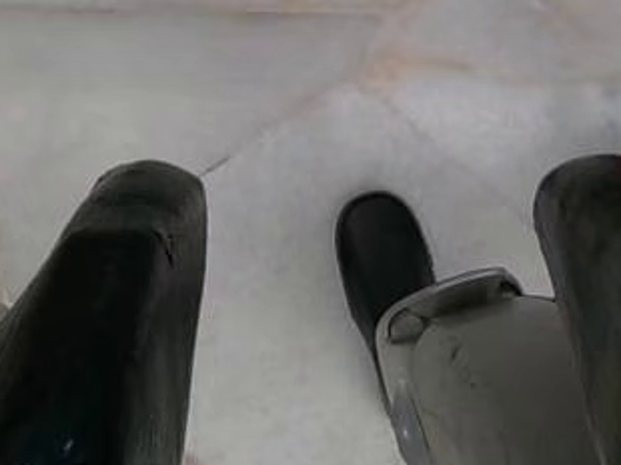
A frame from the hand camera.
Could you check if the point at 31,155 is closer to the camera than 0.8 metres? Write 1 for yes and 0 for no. 1
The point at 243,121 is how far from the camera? 0.636 metres.
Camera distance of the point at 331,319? 0.655 metres.
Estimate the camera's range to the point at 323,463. 0.668 metres.
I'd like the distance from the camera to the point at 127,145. 0.637 metres.
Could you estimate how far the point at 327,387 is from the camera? 0.660 metres.
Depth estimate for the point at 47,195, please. 0.641 metres.
